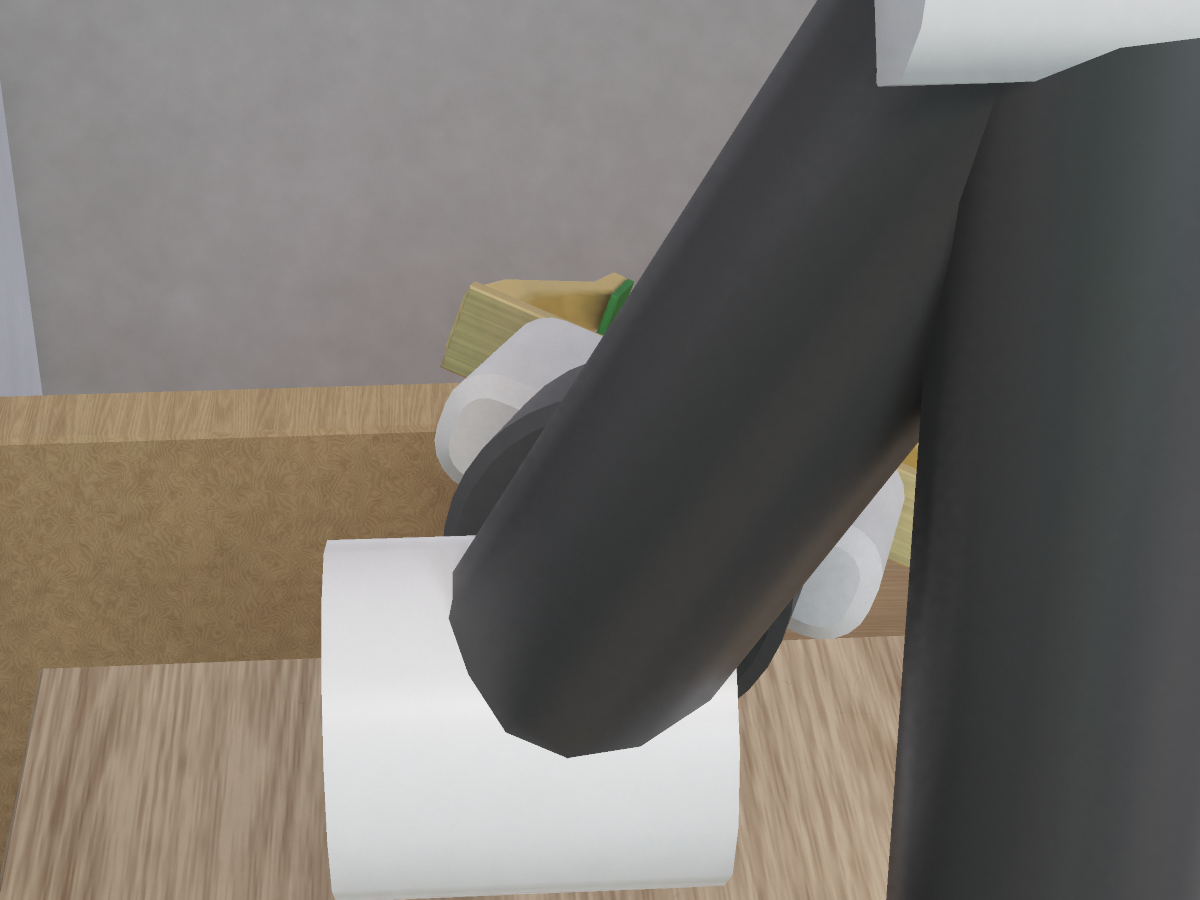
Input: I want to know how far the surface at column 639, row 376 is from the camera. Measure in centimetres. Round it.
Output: Roughly 31 cm
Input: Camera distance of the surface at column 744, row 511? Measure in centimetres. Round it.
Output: Roughly 31 cm
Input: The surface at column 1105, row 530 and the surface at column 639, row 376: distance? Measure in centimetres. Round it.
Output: Roughly 7 cm
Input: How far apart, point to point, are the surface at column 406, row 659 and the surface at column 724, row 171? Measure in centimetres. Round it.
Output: Roughly 9 cm
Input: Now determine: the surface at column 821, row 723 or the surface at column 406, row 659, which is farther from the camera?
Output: The surface at column 821, row 723
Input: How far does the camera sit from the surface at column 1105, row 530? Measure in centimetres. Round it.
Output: Roughly 27 cm
